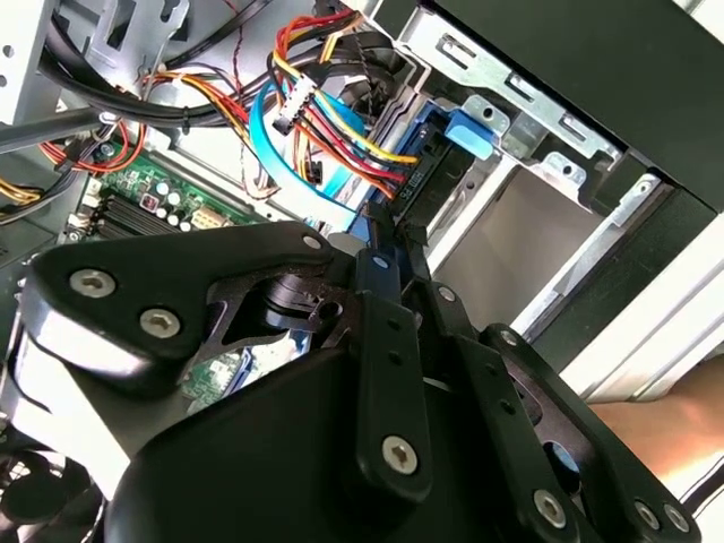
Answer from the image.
depth order the spot at pixel [180, 46] vs the spot at pixel [568, 313] - farther ... The spot at pixel [180, 46].
line length the spot at pixel [568, 313] to the spot at pixel [111, 204] ... 11.8 inches.
farthest of the spot at pixel [109, 485] and the spot at pixel [403, 41] ... The spot at pixel [403, 41].
